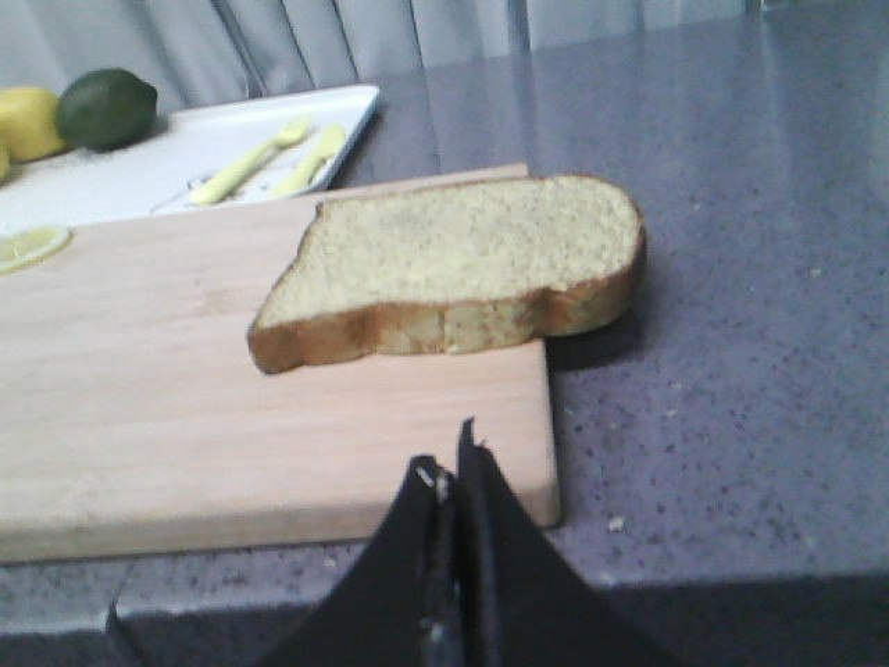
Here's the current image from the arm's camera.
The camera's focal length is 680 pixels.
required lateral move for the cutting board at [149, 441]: Left
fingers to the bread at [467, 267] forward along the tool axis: 14.8 cm
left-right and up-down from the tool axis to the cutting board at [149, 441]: Left 9.9 cm; down 4.7 cm
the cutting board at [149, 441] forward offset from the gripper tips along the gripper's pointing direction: 9.9 cm
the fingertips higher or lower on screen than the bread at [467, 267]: Lower
